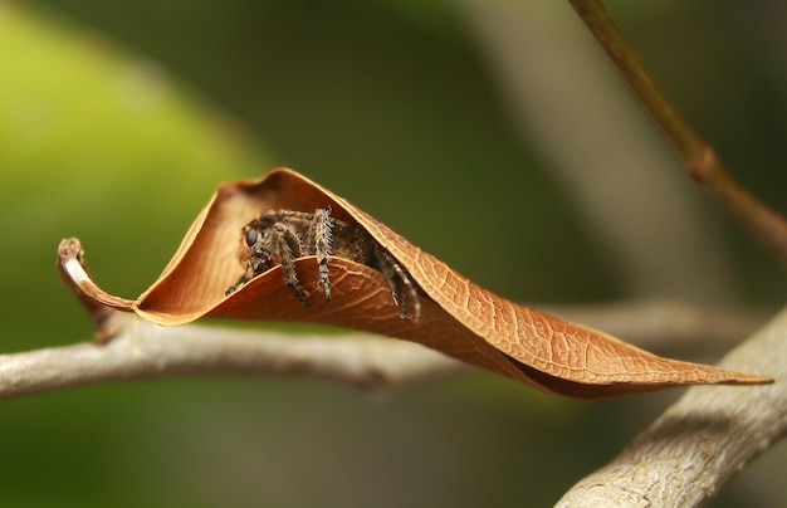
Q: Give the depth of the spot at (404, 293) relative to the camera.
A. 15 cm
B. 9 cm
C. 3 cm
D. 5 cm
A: B
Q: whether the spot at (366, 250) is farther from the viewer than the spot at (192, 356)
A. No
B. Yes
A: A
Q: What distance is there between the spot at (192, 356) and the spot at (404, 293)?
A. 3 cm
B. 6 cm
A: A
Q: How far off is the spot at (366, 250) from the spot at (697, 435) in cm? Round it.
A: 3 cm
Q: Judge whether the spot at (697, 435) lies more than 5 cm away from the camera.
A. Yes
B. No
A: A
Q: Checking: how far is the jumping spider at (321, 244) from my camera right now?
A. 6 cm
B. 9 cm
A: B
